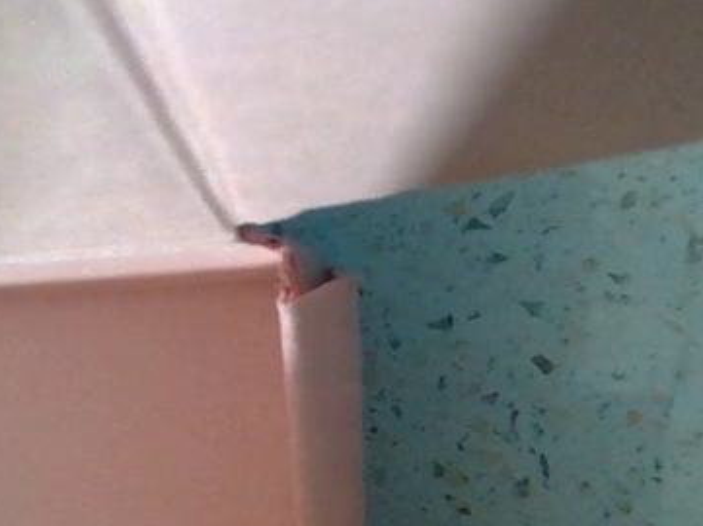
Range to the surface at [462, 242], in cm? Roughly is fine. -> 10
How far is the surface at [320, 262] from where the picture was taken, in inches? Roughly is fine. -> 4
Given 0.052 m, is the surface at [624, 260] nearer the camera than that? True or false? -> False
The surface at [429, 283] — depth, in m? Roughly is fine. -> 0.10
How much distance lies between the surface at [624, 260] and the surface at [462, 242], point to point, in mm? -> 20
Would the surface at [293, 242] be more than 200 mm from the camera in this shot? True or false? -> False
